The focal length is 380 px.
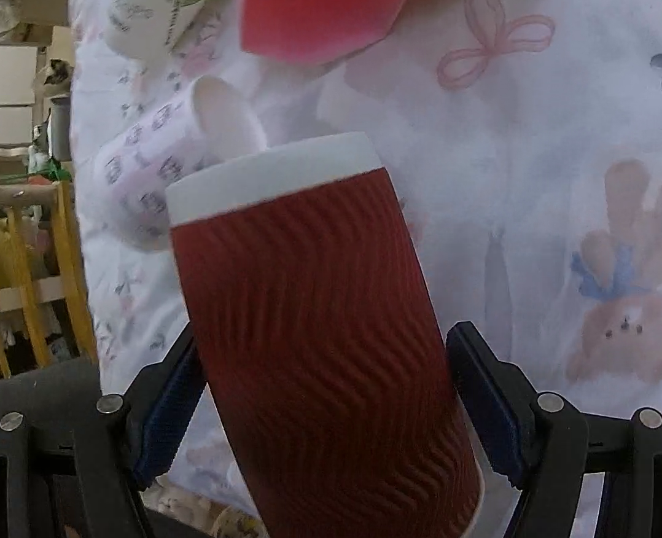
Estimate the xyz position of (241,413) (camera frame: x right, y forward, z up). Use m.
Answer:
(-0.022, 0.087, -0.036)

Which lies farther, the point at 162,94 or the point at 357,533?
the point at 162,94

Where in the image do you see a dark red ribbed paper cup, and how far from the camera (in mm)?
[321, 349], 78 mm

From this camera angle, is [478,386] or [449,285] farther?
[449,285]

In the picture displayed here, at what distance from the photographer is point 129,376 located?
0.258 meters

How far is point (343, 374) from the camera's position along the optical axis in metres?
0.079

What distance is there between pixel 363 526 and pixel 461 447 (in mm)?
35

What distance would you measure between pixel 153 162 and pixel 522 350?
16.3cm

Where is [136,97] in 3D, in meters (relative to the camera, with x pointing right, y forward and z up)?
(-0.142, 0.227, 0.121)

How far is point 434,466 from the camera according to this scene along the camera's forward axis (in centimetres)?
8.8

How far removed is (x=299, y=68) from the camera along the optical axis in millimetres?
159

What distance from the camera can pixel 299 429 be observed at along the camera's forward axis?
0.082 m

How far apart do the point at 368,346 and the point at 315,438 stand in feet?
0.084

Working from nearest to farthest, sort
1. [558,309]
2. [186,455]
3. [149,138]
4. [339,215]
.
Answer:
[339,215] → [558,309] → [149,138] → [186,455]

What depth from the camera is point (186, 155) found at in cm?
13.6

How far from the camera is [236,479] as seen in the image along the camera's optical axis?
0.734 ft

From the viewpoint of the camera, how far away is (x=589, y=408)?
10.9cm

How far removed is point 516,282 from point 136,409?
12.5 cm
